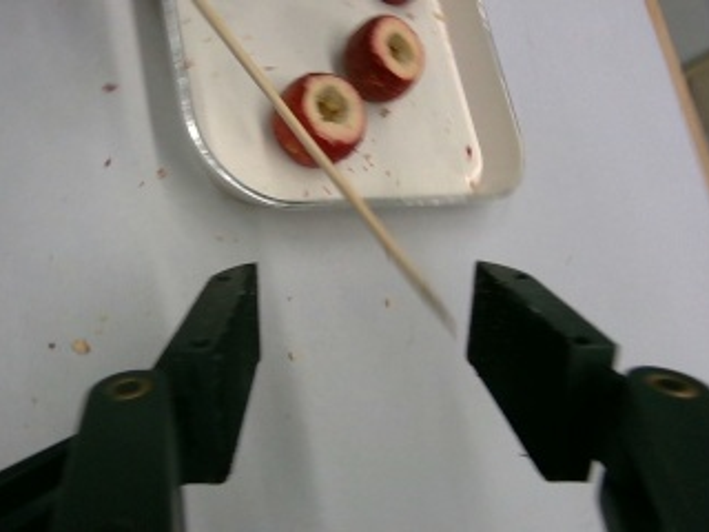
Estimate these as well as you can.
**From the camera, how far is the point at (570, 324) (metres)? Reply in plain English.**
The camera is separated from the point at (570, 324) by 0.076 m.

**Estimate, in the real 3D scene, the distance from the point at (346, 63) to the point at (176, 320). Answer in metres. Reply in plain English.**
From the point at (346, 63) to the point at (176, 320) it is 0.115 m.

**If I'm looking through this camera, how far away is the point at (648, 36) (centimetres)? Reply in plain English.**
The point at (648, 36) sits 38.2 cm from the camera.

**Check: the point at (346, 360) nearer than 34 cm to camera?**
Yes.

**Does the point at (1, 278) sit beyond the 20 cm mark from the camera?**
No.

